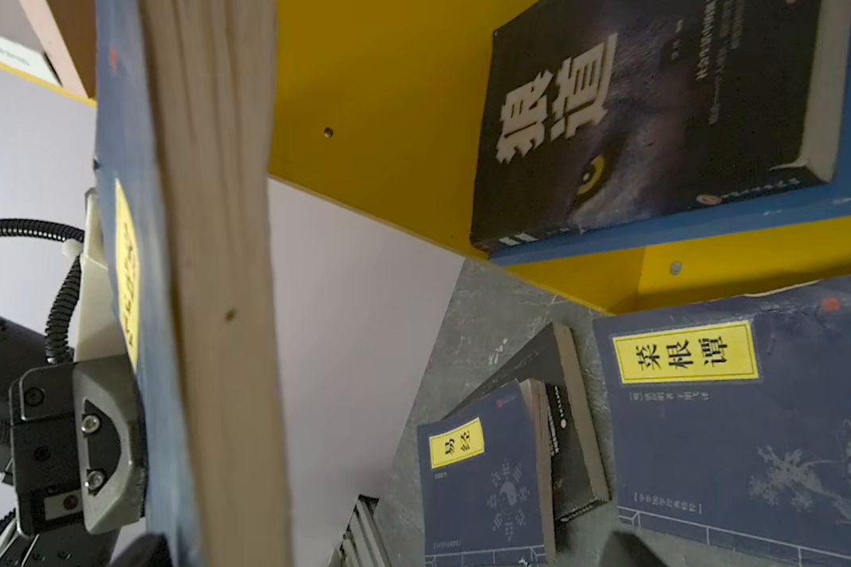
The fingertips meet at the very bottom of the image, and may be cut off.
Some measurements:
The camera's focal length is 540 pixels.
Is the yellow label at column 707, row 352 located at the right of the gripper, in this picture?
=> yep
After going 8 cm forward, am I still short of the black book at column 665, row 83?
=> yep
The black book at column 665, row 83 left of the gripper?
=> nope
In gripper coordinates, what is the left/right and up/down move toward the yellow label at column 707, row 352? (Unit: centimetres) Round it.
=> The in-plane displacement from the gripper axis to the yellow label at column 707, row 352 amounts to 20 cm to the right and 10 cm down.
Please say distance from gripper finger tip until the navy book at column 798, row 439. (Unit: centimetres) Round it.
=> The gap from the gripper tips to the navy book at column 798, row 439 is around 28 cm.
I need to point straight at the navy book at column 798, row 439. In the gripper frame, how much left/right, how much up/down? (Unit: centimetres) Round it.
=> The in-plane displacement from the gripper axis to the navy book at column 798, row 439 amounts to 21 cm to the right and 11 cm down.
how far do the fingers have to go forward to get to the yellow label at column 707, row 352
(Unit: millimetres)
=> Ignoring sideways offset, the yellow label at column 707, row 352 is ahead of the fingertips along the tool axis by 199 mm.
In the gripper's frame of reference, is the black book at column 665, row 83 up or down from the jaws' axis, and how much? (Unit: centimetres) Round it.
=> The up/down offset of the black book at column 665, row 83 from the tool axis, in the gripper's frame, is 5 cm up.
